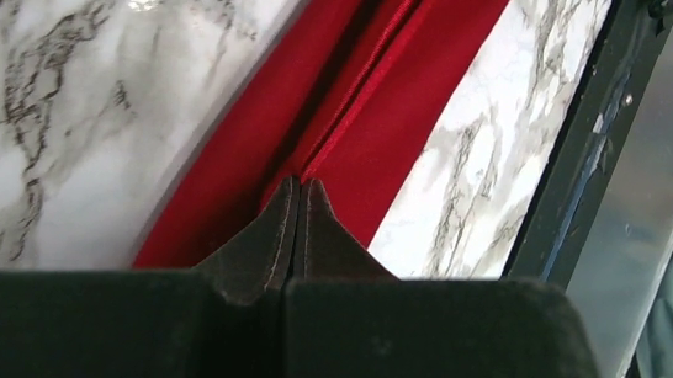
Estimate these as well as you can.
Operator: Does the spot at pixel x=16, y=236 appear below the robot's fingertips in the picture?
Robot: Yes.
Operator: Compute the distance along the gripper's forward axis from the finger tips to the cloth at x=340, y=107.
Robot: That'd be 26 millimeters.
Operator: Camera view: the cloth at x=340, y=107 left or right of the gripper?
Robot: Confirmed: right.
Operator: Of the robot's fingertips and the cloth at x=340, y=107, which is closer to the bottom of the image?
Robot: The robot's fingertips are nearer the bottom of the image than the cloth at x=340, y=107.
